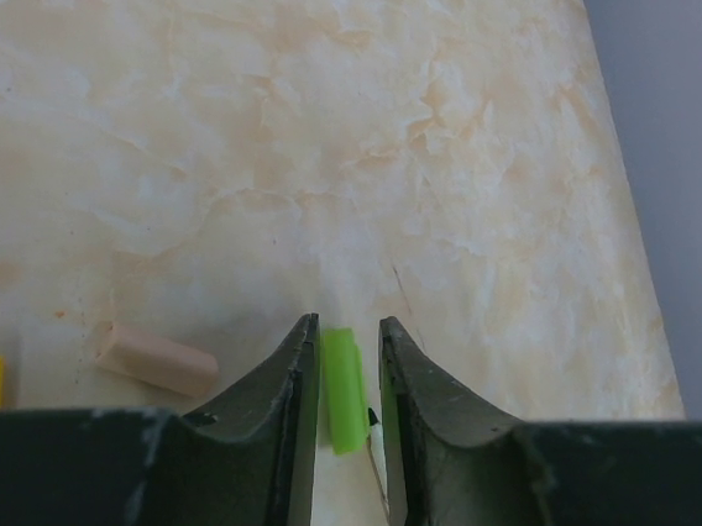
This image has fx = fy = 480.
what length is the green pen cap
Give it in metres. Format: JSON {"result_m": 0.042}
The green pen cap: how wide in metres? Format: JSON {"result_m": 0.013}
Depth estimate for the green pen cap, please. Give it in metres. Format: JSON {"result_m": 0.169}
